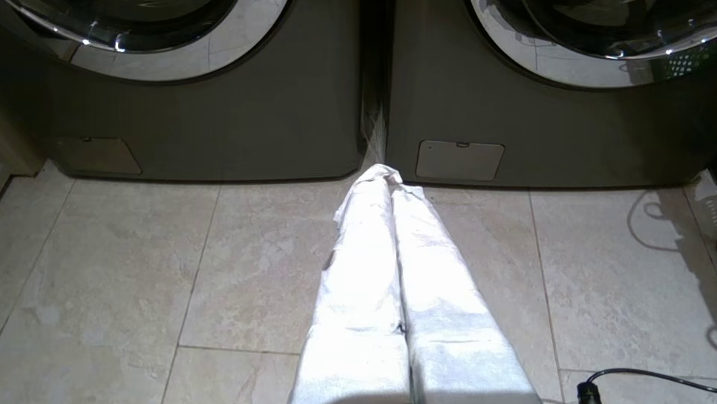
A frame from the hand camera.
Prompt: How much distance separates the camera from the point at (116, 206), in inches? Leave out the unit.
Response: 41.5

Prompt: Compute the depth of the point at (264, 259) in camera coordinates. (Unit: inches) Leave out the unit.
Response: 38.4

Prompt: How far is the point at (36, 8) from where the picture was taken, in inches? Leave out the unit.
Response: 27.9

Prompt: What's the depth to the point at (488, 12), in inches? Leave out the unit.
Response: 27.8

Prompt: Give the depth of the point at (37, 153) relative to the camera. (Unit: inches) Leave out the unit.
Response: 41.9

